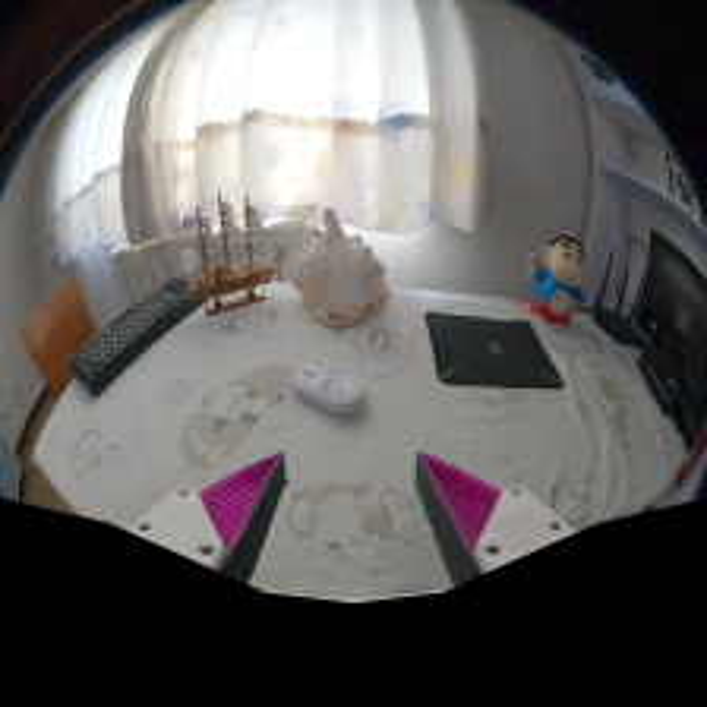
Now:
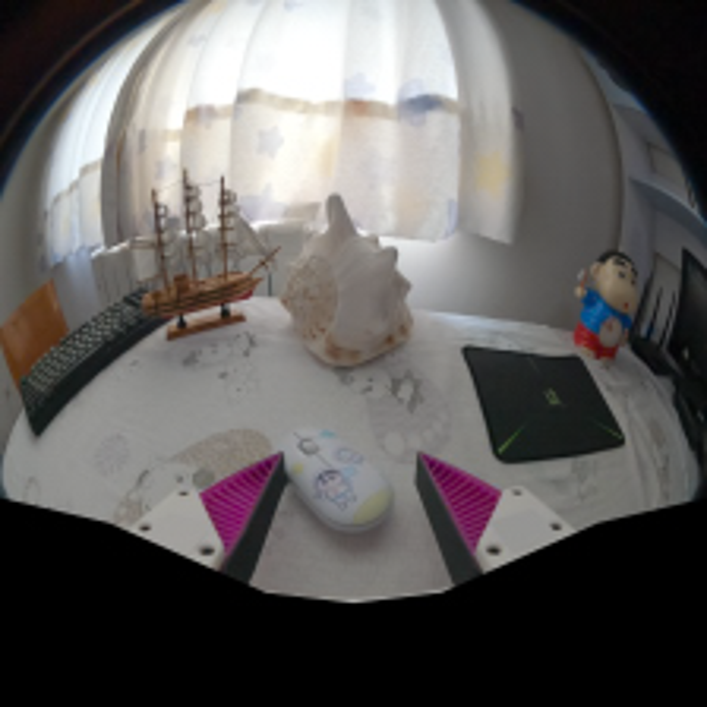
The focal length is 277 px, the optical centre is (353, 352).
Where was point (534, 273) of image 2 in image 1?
[502, 255]
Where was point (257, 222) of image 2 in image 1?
[267, 222]
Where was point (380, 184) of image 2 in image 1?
[365, 190]
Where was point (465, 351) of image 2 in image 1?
[427, 316]
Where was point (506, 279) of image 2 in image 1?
[476, 261]
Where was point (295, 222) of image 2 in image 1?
[297, 221]
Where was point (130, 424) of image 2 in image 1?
[191, 371]
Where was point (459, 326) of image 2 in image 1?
[426, 299]
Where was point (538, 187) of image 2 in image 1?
[503, 182]
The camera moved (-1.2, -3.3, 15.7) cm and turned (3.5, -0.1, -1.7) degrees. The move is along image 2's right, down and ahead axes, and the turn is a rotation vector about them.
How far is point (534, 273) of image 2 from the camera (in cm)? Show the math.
Match in image 1: (502, 255)
Lens distortion: too large to triangulate
Estimated depth: about 62.8 cm
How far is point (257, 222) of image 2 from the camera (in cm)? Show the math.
Match in image 1: (267, 222)
Lens distortion: too large to triangulate
Estimated depth: about 56.1 cm
